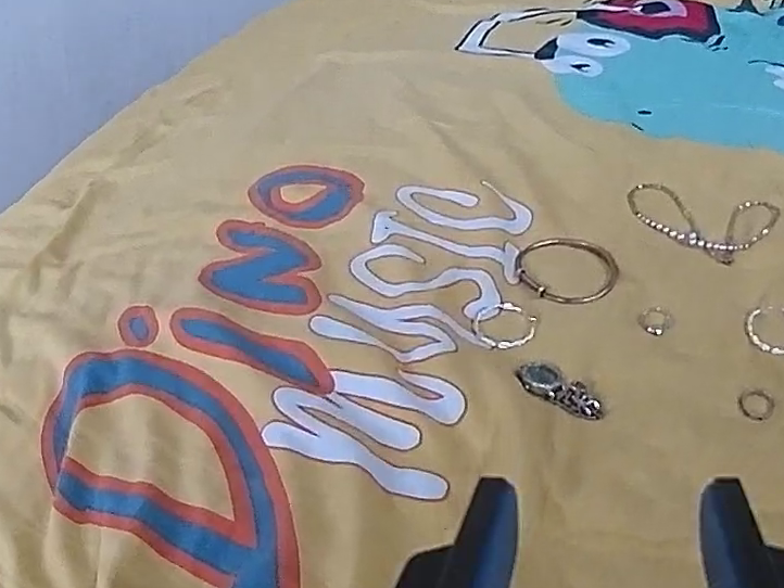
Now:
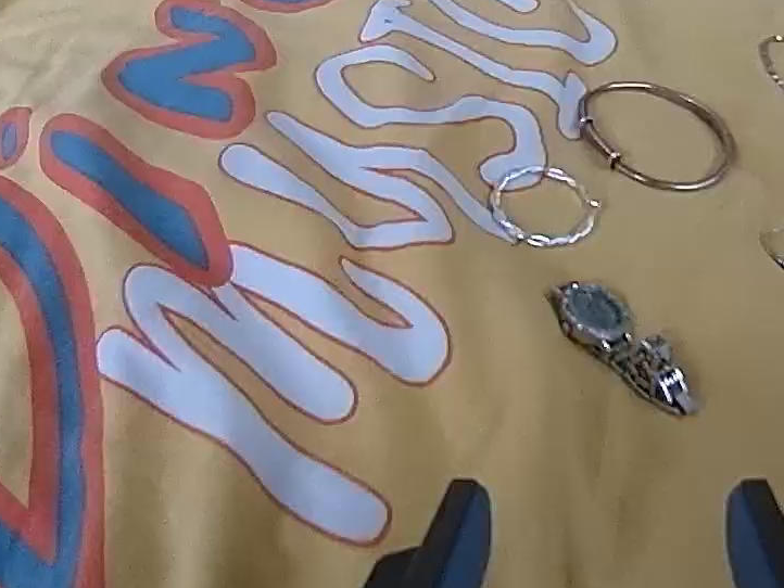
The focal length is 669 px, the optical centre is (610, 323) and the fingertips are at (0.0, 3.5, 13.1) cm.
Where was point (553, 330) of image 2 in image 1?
[519, 389]
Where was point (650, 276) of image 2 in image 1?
[571, 352]
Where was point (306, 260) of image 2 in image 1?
[378, 372]
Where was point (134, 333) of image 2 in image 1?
[287, 422]
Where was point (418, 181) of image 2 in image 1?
[430, 322]
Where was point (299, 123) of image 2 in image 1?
[349, 299]
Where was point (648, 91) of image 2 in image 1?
[558, 244]
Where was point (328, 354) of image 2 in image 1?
[401, 415]
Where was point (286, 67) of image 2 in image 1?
[329, 266]
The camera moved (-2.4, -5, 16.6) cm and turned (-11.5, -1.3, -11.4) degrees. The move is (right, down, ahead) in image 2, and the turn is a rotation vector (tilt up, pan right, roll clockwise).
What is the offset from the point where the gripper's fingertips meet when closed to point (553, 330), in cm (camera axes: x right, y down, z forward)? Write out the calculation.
Match in image 1: (519, 389)
Lens distortion: small
Corrected for the turn = (519, 389) rotated by (11.5, 1.3, 11.4) degrees = (536, 237)
Shift in y = 237 - 330 = -93 px
Pixels from centre = 237 - 323 = -86 px
Depth = (focal length * move down - pixels from centre * move ahead) / shift = (669 * (-5) - (-86) * 16.6) / (-93) = (-3345 - (-1427.6)) / (-93) = -1917.4 / (-93) = 20.6 cm
Right of the camera = (x - centre x) * depth / focal length = (553 - 610) * 20.6 / 669 = -1.8 cm
Down from the camera = (y - centre y) * depth / focal length = (330 - 323) * 20.6 / 669 = 0.2 cm
From the fingertips = (right, down, depth) - fingertips = (-1.8, 0.2, 20.6) - (0.0, 3.5, 13.1) = (-1.8, -3.3, 7.5) cm
Would closing now pinch that exact spot? no
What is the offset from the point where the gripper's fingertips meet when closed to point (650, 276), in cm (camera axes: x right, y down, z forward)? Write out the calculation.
Match in image 1: (571, 352)
Lens distortion: small
Corrected for the turn = (571, 352) rotated by (11.5, 1.3, 11.4) degrees = (594, 211)
Shift in y = 211 - 276 = -65 px
Pixels from centre = 211 - 323 = -112 px
Depth = (focal length * move down - pixels from centre * move ahead) / shift = (669 * (-5) - (-112) * 16.6) / (-65) = (-3345 - (-1859.2)) / (-65) = -1485.8 / (-65) = 22.9 cm
Right of the camera = (x - centre x) * depth / focal length = (650 - 610) * 22.9 / 669 = 1.4 cm
Down from the camera = (y - centre y) * depth / focal length = (276 - 323) * 22.9 / 669 = -1.6 cm
From the fingertips = (right, down, depth) - fingertips = (1.4, -1.6, 22.9) - (0.0, 3.5, 13.1) = (1.4, -5.1, 9.8) cm
Would closing now pinch that exact spot? no
